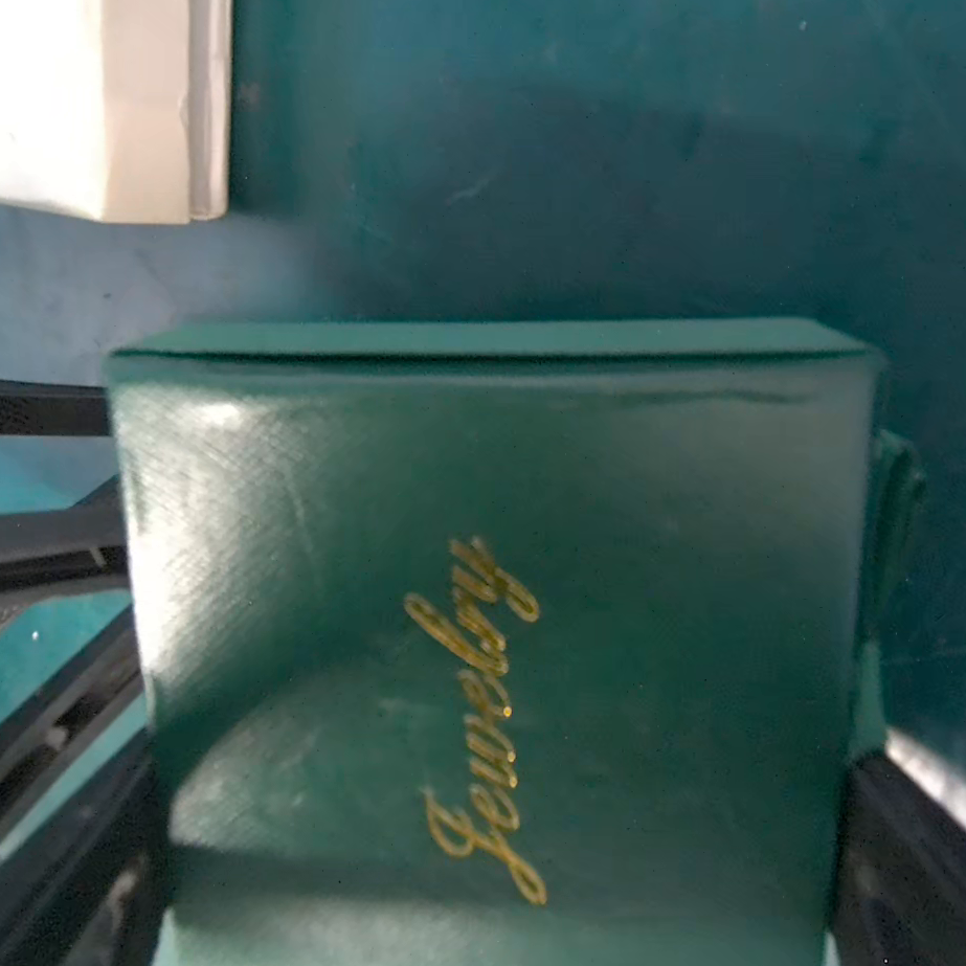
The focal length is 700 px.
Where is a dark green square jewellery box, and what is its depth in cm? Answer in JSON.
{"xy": [495, 555], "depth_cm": 7.6}
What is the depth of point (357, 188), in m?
0.142
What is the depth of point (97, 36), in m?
0.123
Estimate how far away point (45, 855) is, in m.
0.072
